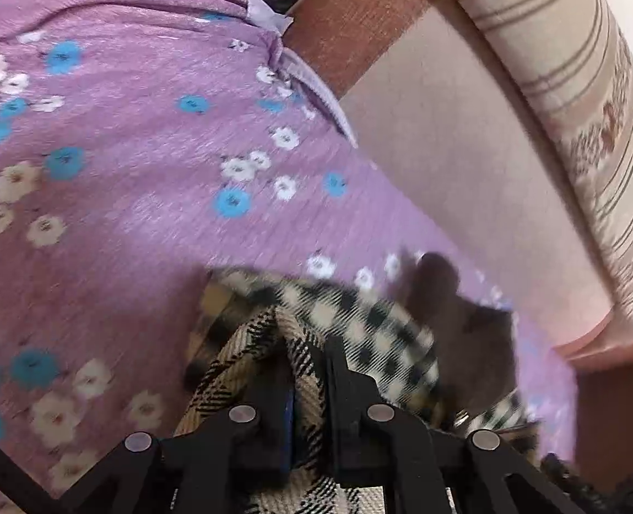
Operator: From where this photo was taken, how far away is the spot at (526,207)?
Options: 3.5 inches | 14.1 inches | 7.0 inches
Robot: 14.1 inches
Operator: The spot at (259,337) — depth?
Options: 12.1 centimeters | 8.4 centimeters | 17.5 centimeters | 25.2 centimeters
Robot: 12.1 centimeters
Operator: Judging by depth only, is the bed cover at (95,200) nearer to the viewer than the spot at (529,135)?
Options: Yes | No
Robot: Yes
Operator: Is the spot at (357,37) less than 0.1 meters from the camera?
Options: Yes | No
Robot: No
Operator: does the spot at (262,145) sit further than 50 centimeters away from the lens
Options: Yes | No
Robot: No
